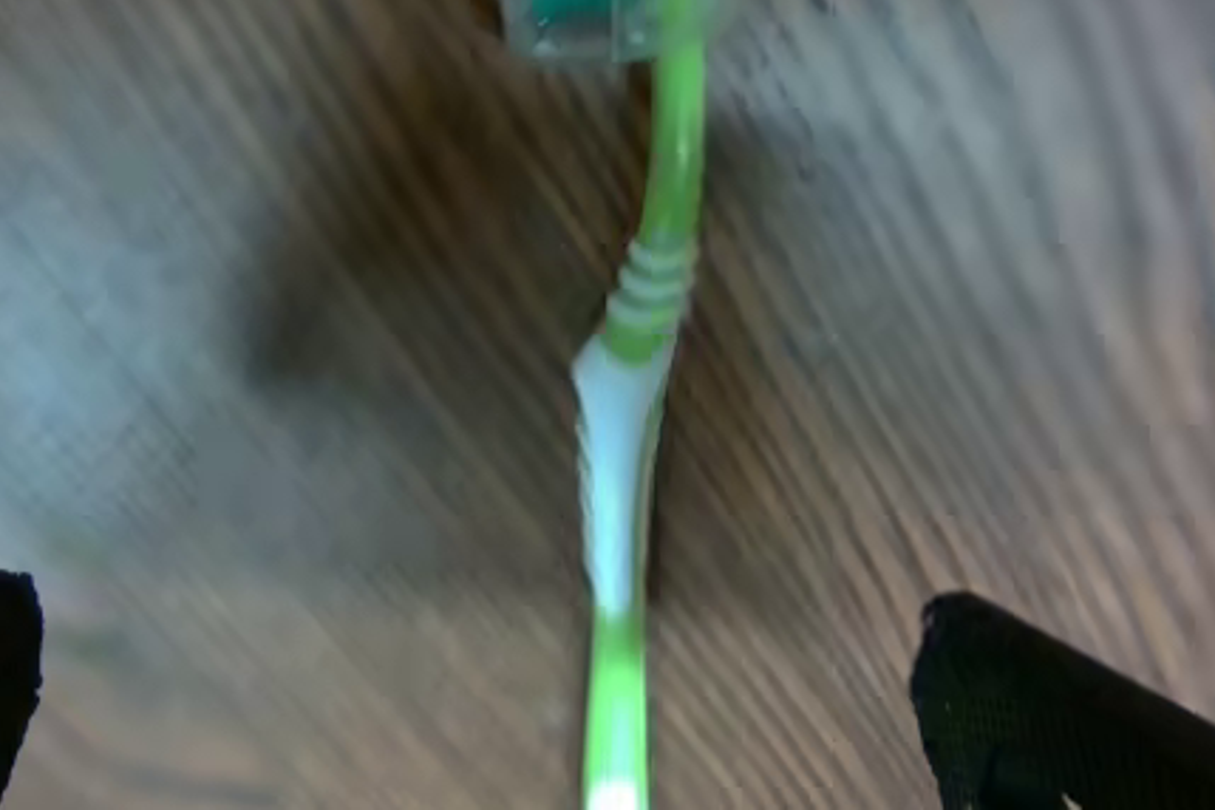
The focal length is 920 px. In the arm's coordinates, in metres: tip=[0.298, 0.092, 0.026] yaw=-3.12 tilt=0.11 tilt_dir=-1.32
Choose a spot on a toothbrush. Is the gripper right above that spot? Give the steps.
Toothbrush: pixel (624, 358)
Where the gripper would land: (472, 470)
Error right in the picture ≈ 0.017 m
Error up in the picture ≈ 0.023 m
Picture right, in the arm's axes = (cos(yaw), sin(yaw)) = (cos(-3.12), sin(-3.12)) = (-1.000, -0.022)
Picture up, in the arm's axes = (-sin(yaw), cos(yaw)) = (0.022, -1.000)
Move = error right × picture right + error up × picture up = 0.017 × (-1.000, -0.022) + 0.023 × (0.022, -1.000) = (-0.016, -0.023) m
New position = tip + move = (0.298, 0.092) + (-0.016, -0.023) = (0.282, 0.069) m
Length of the move = √((-0.016)² + (-0.023)²) = 0.028 m
Lined up (within 0.02 m)? 0.028 ≥ 0.02, so no
